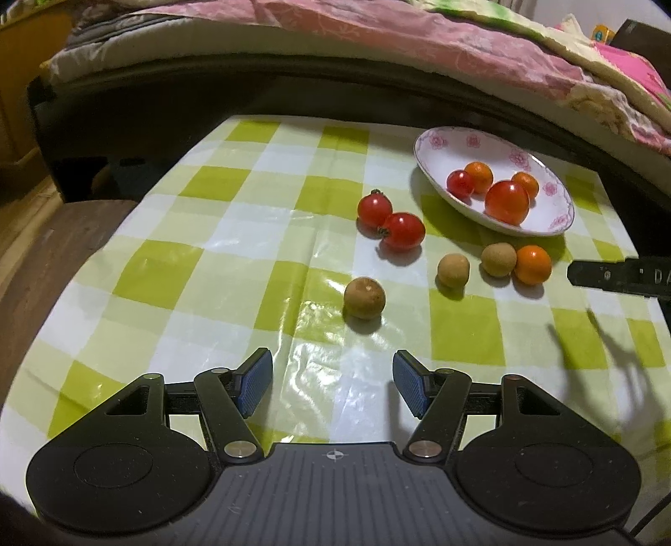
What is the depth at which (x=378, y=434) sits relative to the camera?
152mm

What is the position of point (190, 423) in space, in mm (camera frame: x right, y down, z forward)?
(-76, 72, 140)

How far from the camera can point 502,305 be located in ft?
0.701

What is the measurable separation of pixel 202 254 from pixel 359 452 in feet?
0.636

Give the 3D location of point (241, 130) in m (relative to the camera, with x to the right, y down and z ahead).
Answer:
(-0.114, -0.186, 0.339)

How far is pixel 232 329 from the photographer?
182 millimetres

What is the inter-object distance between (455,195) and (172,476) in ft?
0.956

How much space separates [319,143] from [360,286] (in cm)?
21.5

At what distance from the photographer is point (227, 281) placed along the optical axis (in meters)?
0.203

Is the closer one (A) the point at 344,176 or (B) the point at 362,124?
(A) the point at 344,176

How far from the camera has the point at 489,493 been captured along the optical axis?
4.3 centimetres

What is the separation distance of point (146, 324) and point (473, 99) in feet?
1.364

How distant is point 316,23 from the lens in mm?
266

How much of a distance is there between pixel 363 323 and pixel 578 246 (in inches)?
10.39

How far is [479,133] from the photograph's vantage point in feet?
1.058

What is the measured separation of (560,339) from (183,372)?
264 mm

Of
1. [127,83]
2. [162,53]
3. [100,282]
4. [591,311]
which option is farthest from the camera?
[127,83]

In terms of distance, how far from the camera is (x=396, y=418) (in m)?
0.159

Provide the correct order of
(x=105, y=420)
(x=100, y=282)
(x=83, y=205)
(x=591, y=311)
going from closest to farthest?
(x=105, y=420) → (x=100, y=282) → (x=591, y=311) → (x=83, y=205)

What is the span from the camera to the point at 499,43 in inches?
10.13

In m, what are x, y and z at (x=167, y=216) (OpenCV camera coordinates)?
(-0.143, -0.057, 0.236)

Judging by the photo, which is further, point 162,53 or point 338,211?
point 162,53

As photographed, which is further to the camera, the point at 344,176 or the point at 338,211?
the point at 344,176
